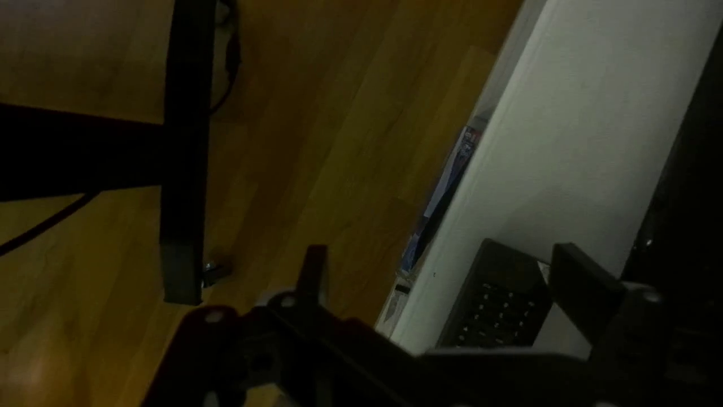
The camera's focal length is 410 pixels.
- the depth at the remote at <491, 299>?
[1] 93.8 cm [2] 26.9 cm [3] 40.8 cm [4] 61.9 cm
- 2
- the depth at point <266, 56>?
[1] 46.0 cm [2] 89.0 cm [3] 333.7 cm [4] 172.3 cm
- 2
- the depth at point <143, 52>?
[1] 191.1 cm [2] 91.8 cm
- 2
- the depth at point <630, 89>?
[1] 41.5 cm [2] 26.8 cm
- 2
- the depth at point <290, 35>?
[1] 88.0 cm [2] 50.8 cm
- 1
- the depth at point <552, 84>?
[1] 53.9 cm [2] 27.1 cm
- 2
